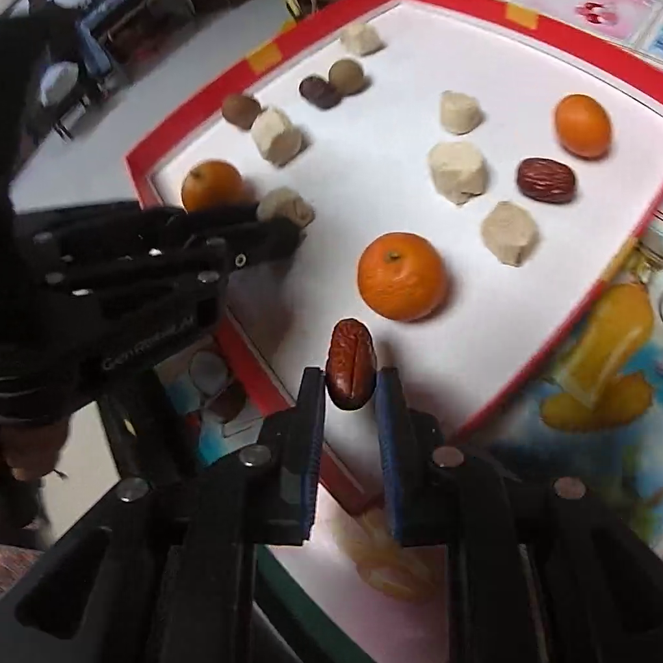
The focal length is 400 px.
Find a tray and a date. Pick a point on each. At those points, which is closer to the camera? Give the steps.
Tray: pixel (360, 170), depth ≈ 20.0 cm
Date: pixel (353, 358), depth ≈ 12.4 cm
Compare the depths: 12.4 < 20.0
Closer to the camera: date
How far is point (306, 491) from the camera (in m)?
0.07
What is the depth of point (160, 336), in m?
0.10
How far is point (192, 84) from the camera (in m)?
2.20
